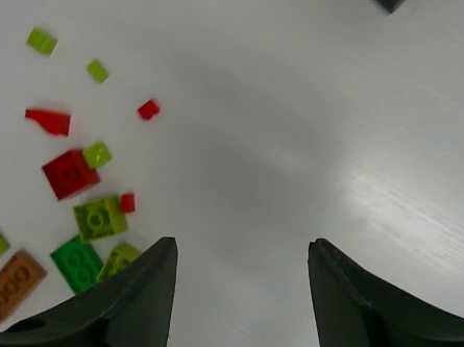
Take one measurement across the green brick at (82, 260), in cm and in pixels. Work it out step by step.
Real size: about 3.6 cm
Edge pixels: (62, 275), (96, 252)
Size in pixels = sqrt((96 - 62)^2 + (275 - 252)^2) = 41 px
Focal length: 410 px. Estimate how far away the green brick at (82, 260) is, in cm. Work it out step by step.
Depth = focal length * real size / size in pixels = 410 * 3.6 / 41 = 36.0 cm
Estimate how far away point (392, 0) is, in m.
0.278
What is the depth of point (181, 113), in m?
0.331
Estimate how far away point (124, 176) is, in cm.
34.3
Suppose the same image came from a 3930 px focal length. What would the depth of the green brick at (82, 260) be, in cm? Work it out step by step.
Depth = focal length * real size / size in pixels = 3930 * 3.6 / 41 = 345.1 cm
